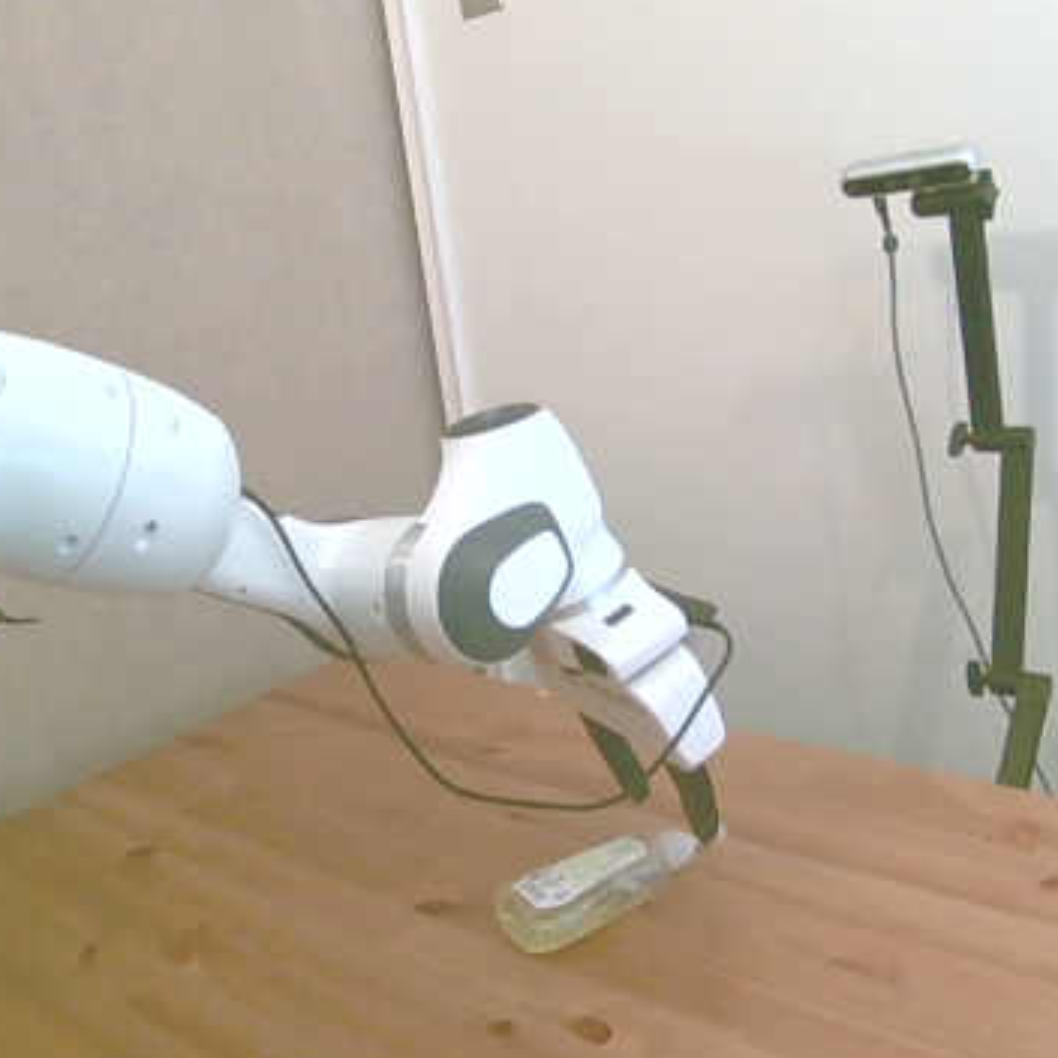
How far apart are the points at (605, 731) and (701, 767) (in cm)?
10.0
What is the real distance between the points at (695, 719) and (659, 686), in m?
0.034
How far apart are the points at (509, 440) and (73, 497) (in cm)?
29.6
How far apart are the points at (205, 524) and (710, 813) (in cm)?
45.1
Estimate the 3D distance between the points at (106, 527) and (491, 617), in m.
0.241
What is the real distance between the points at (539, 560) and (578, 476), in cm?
7.8
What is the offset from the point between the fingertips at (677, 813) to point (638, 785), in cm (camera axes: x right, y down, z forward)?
-2.7, -1.4, 2.9
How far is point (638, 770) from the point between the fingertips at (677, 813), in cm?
4.6
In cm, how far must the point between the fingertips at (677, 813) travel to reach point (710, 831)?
4.9
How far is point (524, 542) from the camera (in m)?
0.718
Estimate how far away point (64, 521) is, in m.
0.521
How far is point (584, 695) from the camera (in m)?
0.877
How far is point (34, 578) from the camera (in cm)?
54.4
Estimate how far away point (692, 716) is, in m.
0.772
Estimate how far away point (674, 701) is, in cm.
76.7
